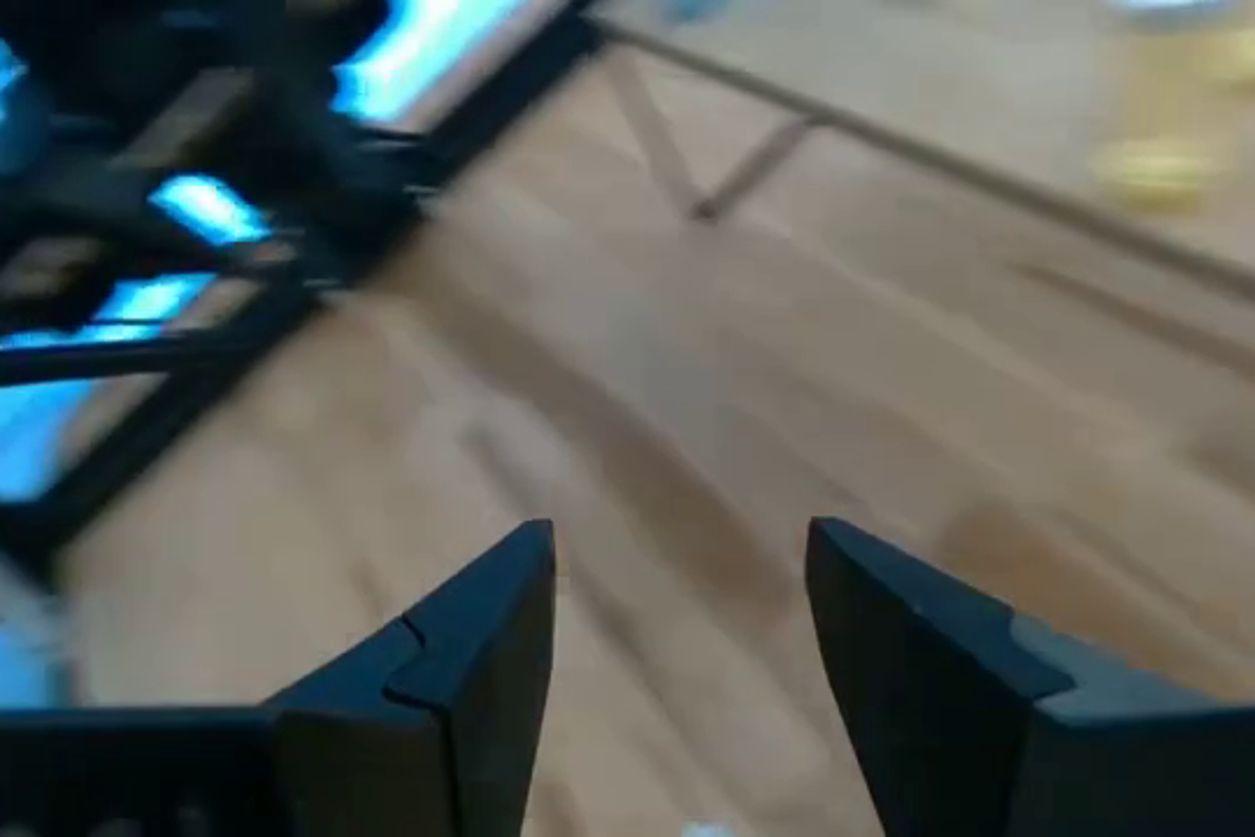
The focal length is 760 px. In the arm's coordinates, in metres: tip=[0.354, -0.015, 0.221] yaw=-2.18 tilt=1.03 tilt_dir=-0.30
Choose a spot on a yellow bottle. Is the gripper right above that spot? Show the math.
Yellow bottle: pixel (1167, 149)
Going straight down, the gripper lands at: (925, 779)
Error right in the picture ≈ 0.110 m
Error up in the picture ≈ 0.124 m
Picture right, in the arm's axes = (cos(yaw), sin(yaw)) = (cos(-2.18), sin(-2.18)) = (-0.572, -0.820)
Picture up, in the arm's axes = (-sin(yaw), cos(yaw)) = (0.820, -0.572)
Move = error right · picture right + error up · picture up = 0.110 · (-0.572, -0.820) + 0.124 · (0.820, -0.572) = (0.039, -0.161) m
New position = tip + move = (0.354, -0.015) + (0.039, -0.161) = (0.393, -0.176) m
Length of the move = √(0.039² + (-0.161)²) = 0.166 m
Lined up (within 0.02 m)? 0.166 ≥ 0.02, so no
